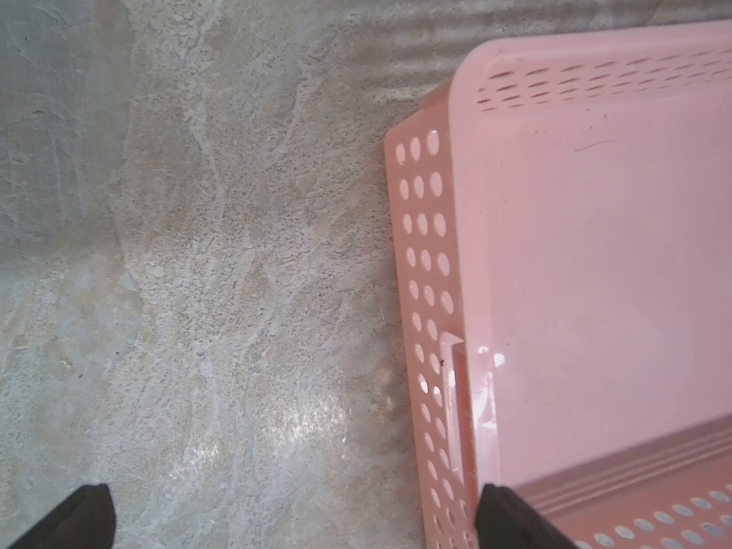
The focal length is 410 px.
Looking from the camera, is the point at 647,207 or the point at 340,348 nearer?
the point at 340,348

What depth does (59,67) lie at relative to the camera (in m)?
0.153

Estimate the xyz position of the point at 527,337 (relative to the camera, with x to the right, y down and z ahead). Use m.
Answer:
(0.090, 0.034, 0.256)

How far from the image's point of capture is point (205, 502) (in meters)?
0.199

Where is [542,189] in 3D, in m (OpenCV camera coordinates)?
(0.095, -0.044, 0.248)

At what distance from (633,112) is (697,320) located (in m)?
0.134

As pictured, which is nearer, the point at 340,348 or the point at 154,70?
the point at 154,70

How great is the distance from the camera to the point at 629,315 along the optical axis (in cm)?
28.2

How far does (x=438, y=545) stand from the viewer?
0.230m

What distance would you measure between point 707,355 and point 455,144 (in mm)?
274

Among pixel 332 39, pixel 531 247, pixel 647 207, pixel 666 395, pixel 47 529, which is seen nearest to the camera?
pixel 47 529

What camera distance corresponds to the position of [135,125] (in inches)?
6.58

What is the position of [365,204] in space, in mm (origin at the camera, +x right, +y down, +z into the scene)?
(-2, -33, 212)

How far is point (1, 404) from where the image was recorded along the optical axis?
15.9 cm

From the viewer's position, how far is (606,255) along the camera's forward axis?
270mm

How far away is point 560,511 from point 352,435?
129 mm

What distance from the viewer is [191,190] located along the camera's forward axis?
18.0cm

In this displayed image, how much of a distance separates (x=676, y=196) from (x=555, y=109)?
10.4 centimetres

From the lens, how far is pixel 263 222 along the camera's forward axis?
19.4 cm

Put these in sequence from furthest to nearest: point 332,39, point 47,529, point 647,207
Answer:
point 647,207 > point 332,39 > point 47,529

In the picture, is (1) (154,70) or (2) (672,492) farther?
(2) (672,492)

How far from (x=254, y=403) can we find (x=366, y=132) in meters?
0.141

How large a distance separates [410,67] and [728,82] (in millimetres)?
200
